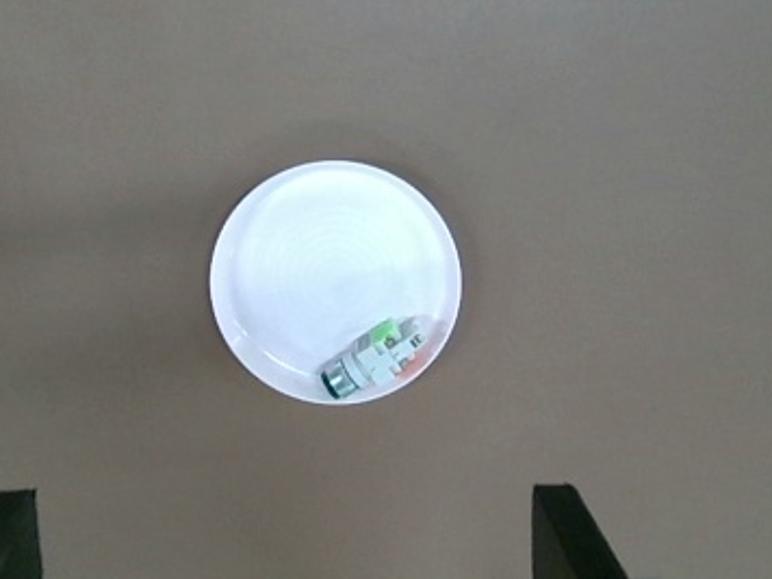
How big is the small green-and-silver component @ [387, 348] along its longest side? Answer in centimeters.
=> 9.0 centimeters
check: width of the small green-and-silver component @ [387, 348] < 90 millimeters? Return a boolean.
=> True
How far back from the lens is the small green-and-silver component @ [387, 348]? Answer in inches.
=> 24.0 inches
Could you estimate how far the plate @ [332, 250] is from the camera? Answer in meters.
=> 0.626 meters
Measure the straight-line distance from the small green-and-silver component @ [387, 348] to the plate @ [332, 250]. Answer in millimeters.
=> 82 millimeters
